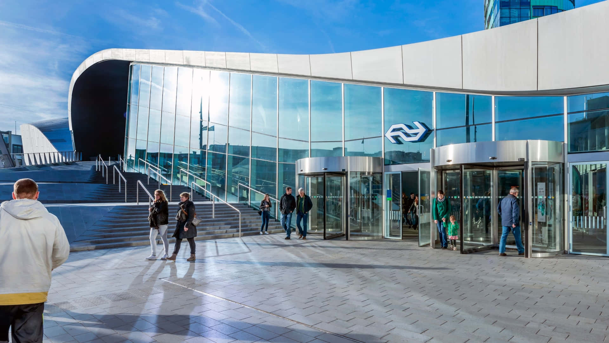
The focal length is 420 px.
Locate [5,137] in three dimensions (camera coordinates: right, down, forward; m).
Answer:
(-50.54, -5.65, 70.75)

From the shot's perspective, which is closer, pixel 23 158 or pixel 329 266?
pixel 329 266

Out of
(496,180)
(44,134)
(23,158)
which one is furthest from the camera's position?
(44,134)

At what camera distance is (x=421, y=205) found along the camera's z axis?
37.9ft

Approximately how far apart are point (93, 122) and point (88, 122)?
48cm

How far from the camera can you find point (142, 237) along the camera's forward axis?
12000 millimetres

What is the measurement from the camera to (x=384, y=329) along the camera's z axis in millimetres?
4492

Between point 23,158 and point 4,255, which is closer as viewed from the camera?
point 4,255

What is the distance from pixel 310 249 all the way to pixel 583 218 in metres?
6.77

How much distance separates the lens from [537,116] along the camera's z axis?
37.3 feet

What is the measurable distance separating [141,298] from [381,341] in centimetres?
346

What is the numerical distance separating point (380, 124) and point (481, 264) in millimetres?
7032

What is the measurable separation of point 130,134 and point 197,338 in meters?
27.9

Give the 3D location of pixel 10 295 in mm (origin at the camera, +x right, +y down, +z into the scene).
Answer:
(-2093, 885, 2984)

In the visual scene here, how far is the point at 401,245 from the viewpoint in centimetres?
1194

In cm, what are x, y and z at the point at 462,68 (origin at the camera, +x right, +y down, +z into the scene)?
(465, -302, 1230)

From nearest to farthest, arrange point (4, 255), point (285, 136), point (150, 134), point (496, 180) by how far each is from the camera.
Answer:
point (4, 255) < point (496, 180) < point (285, 136) < point (150, 134)

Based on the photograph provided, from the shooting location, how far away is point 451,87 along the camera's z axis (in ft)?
41.5

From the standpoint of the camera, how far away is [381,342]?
13.5 ft

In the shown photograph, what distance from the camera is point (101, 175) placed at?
75.7ft

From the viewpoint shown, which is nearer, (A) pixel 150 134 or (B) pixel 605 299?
(B) pixel 605 299

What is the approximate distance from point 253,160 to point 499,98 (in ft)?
36.0

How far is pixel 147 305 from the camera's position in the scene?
547cm
